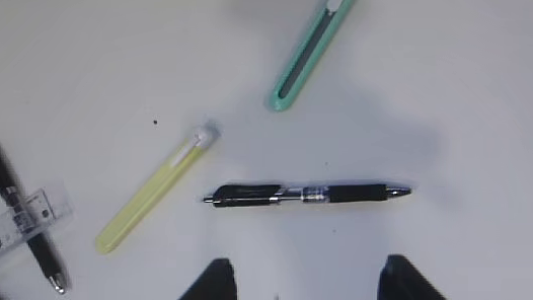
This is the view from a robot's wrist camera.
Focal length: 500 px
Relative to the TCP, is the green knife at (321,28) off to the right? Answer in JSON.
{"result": true}
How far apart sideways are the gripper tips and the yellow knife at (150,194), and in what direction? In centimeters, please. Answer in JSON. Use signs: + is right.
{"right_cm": -10.8}
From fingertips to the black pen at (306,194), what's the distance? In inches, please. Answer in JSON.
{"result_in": 8.4}
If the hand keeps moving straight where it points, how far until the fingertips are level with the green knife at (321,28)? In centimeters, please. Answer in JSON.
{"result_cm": 24.8}
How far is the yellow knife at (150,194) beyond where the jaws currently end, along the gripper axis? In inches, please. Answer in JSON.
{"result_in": 8.9}
